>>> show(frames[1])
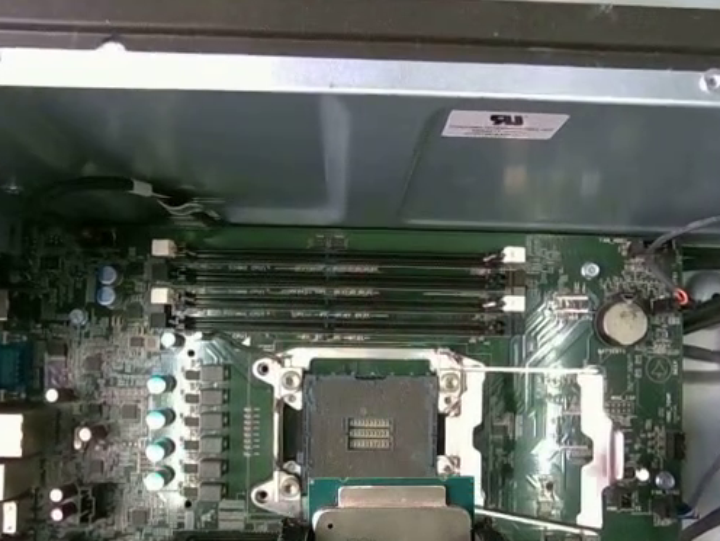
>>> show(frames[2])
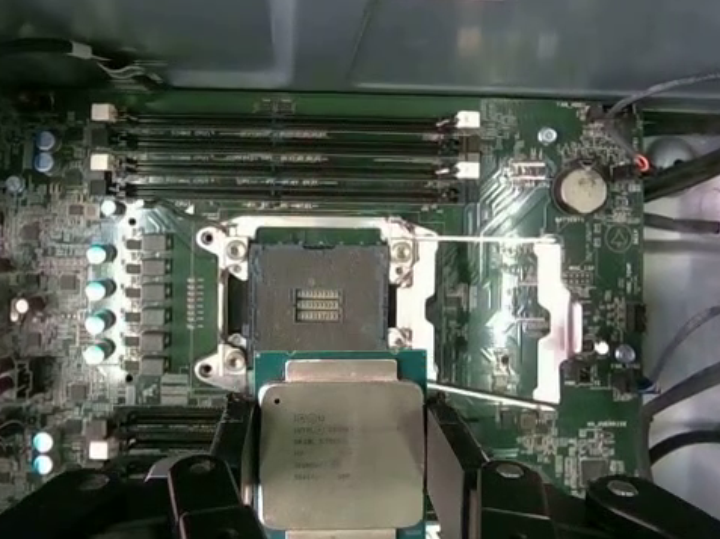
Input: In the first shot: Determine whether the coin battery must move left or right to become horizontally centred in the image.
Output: left
